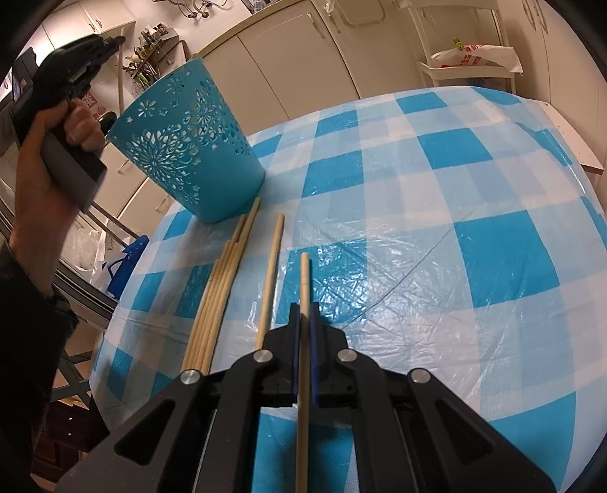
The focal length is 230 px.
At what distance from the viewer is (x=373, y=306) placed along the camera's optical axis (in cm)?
12.5

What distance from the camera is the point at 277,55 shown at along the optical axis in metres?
0.802

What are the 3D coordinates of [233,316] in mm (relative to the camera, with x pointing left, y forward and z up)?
(55, 167, -47)

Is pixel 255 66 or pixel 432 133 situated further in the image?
pixel 255 66

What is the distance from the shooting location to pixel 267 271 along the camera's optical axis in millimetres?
179

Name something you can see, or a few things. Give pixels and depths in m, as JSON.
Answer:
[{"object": "checked table", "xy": [436, 190], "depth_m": 0.149}]

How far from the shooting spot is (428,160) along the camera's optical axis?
0.169m

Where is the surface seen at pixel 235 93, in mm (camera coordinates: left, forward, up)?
(385, 1009, 886)

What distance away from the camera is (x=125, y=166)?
0.982 metres

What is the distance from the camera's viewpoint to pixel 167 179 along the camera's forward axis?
20.5 cm

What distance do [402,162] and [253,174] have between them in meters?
0.163

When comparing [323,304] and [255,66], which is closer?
[323,304]

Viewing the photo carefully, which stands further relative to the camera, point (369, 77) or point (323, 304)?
point (369, 77)

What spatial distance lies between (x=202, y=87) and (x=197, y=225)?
17.7 centimetres

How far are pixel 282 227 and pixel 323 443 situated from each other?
0.545 ft

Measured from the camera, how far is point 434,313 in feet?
0.347

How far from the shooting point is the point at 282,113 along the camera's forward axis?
109.8 cm

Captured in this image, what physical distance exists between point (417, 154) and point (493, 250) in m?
0.117
